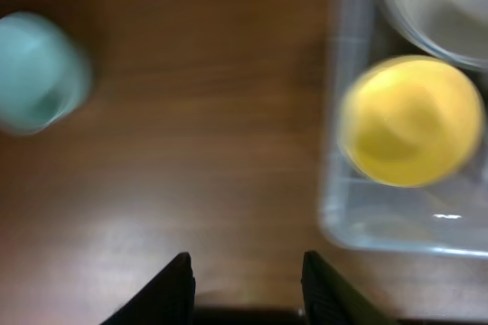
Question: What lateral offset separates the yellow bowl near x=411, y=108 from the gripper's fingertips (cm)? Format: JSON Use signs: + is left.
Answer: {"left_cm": -17.1}

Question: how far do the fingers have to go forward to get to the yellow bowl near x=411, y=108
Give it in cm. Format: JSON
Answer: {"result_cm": 23.4}

